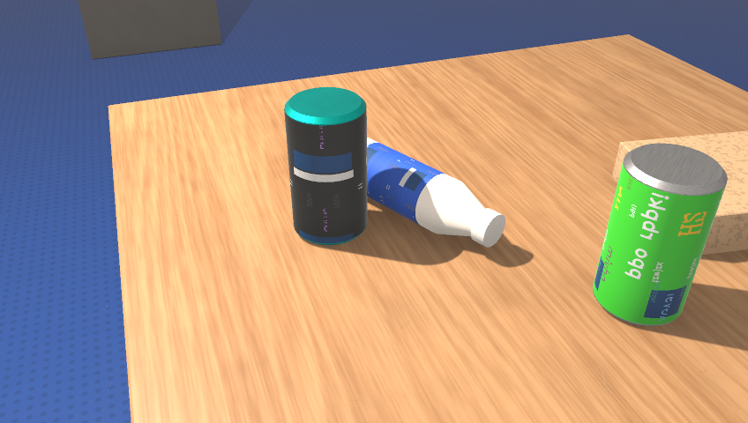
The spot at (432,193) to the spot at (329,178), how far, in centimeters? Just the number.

9.1

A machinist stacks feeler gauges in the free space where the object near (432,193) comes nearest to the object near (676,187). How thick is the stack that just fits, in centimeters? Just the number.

8.2

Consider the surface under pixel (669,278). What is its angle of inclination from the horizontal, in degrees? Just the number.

90

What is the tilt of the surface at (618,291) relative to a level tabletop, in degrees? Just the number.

90

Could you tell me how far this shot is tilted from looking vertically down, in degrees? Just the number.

56

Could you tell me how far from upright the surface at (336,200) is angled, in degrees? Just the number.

0

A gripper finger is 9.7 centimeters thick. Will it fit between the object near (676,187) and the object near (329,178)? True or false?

true

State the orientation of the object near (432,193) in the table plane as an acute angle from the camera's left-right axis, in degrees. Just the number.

45

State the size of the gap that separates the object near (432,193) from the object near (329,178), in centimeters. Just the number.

1.0

